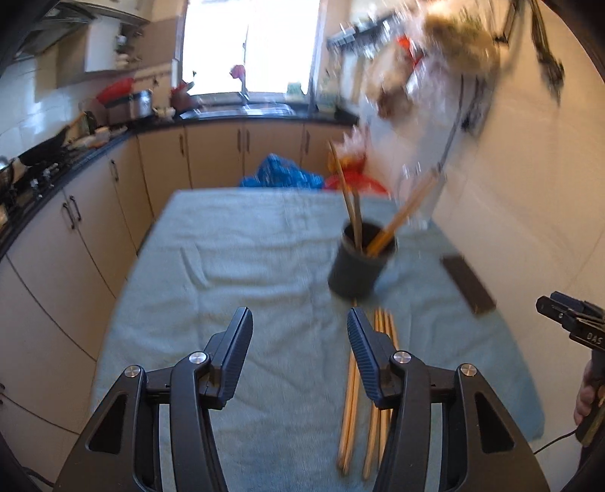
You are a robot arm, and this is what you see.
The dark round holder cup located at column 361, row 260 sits 0.292 m from the camera.
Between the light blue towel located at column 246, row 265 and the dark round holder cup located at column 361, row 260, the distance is 0.190 m.
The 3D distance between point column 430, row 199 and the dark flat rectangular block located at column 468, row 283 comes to 0.228 m.
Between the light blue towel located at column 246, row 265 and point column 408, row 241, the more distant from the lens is point column 408, row 241.
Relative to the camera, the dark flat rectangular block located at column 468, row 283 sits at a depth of 0.396 m.
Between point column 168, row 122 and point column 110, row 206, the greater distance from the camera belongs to point column 168, row 122.
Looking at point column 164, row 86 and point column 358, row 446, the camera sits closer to point column 358, row 446.
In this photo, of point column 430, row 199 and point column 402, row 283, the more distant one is point column 430, row 199.
